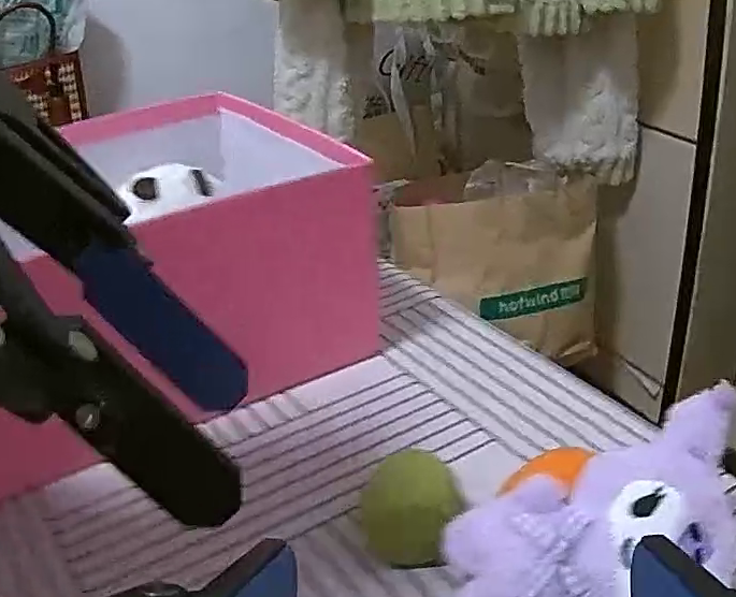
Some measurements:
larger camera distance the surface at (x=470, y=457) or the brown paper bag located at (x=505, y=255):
the brown paper bag located at (x=505, y=255)
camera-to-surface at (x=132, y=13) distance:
1.4 meters
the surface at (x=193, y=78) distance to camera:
1.5 meters
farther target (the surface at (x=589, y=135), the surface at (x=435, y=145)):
the surface at (x=435, y=145)
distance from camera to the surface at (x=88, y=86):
1.4 meters
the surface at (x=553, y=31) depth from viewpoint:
1.0 meters
